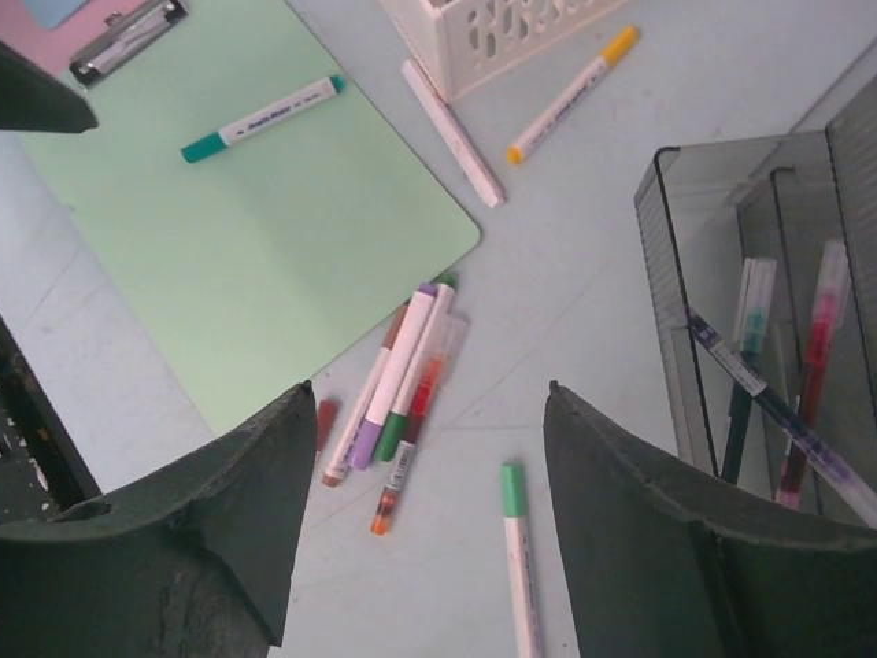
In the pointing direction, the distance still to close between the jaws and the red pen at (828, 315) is 107 millimetres.
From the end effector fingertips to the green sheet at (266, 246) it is 288 millimetres.
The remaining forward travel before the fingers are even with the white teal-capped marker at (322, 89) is 306 millimetres.
